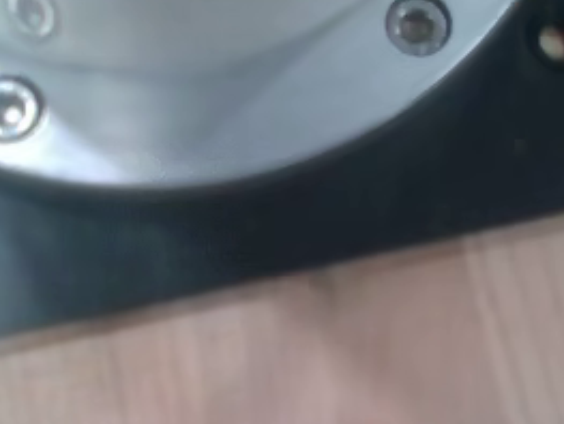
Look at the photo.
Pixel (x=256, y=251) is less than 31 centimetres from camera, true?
Yes.
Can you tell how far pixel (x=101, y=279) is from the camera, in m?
Roughly 0.169 metres.
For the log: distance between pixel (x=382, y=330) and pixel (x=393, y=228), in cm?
2.2 centimetres or so.
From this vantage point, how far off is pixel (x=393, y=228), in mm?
It's about 166 millimetres away.
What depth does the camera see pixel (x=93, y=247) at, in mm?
About 165 millimetres from the camera.
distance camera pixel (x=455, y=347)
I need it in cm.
Looks like 18.2 centimetres.
